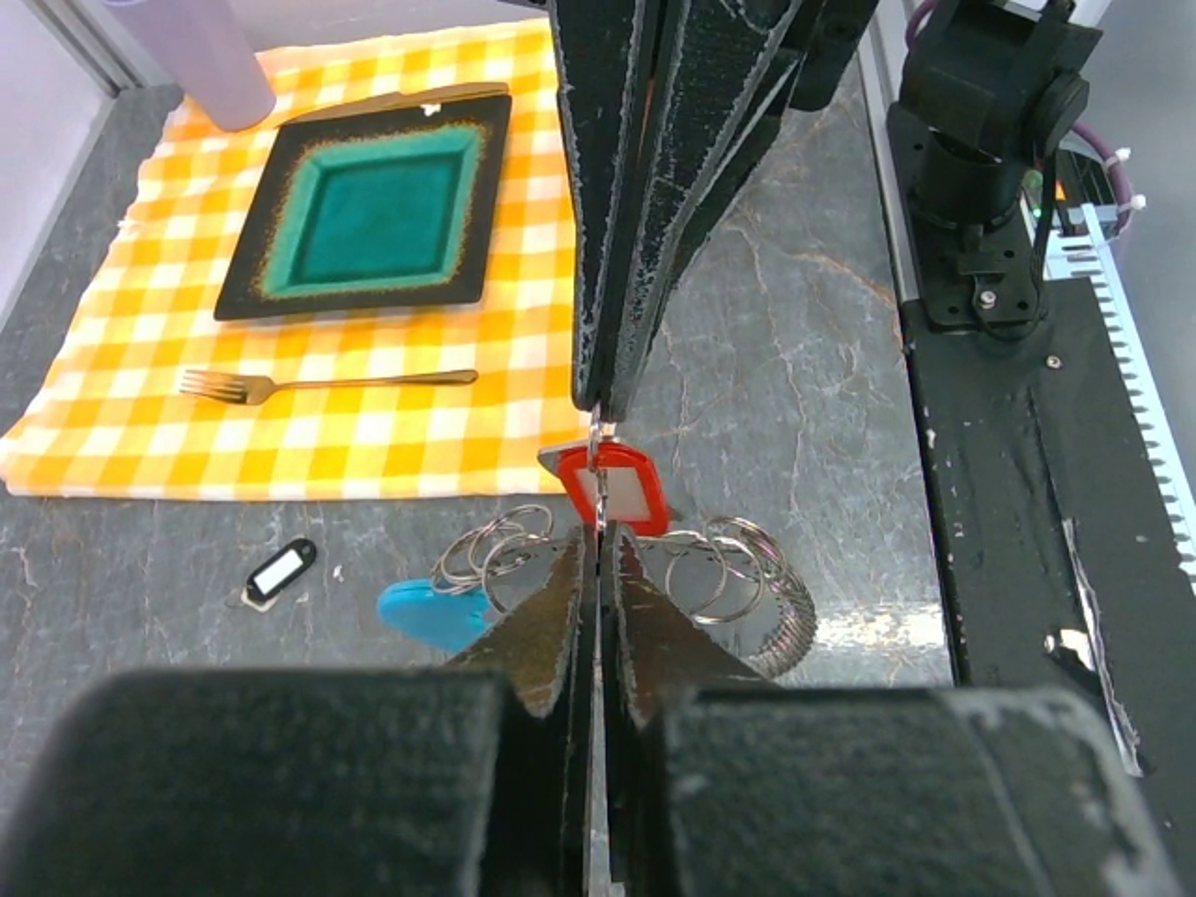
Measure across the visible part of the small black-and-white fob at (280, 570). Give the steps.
Physical size ≈ 5.3 cm
Opposite edges: (247, 603), (311, 541)
Size in the image = sqrt((311 - 247)^2 + (603 - 541)^2) = 89 px
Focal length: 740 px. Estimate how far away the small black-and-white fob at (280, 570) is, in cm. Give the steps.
Depth = focal length * physical size / size in the image = 740 * 5.3 / 89 = 44.1 cm
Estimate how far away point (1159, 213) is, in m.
0.464
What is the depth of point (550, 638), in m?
0.089
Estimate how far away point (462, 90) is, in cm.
61.8
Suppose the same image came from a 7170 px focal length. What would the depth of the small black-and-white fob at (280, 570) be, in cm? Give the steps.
Depth = focal length * physical size / size in the image = 7170 * 5.3 / 89 = 427.0 cm
